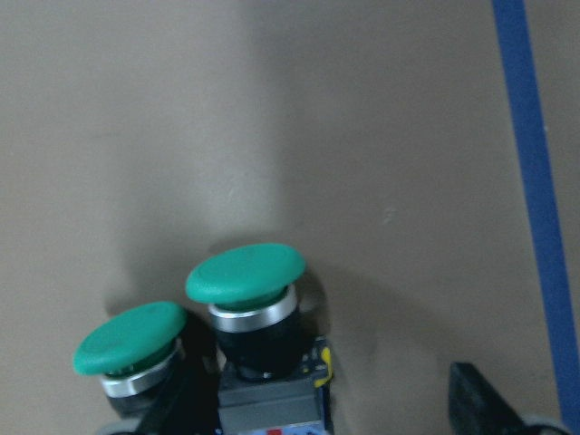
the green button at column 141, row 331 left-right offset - 61 mm left
